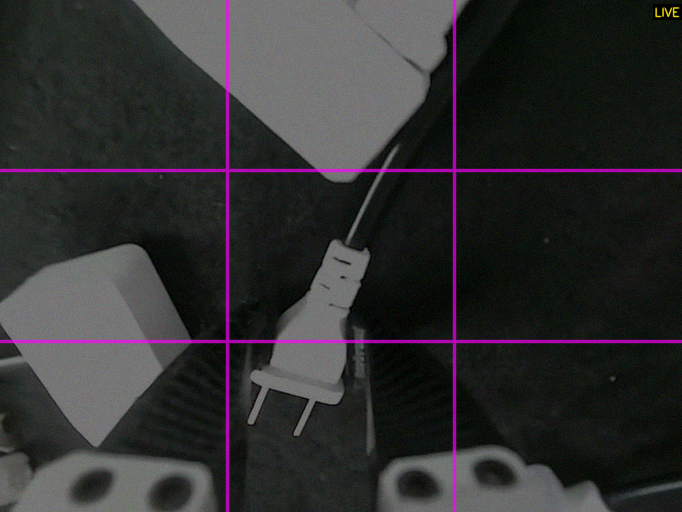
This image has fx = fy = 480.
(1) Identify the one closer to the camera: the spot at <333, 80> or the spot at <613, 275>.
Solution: The spot at <333, 80> is closer.
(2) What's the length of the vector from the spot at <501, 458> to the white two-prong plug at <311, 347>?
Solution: It's about 5.0cm.
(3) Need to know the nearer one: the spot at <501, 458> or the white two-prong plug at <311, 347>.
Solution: The spot at <501, 458> is closer.
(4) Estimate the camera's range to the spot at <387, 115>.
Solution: Somewhere near 7.9cm.
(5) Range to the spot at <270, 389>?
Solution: About 13.4cm from the camera.
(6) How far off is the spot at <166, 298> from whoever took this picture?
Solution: About 12.2cm.
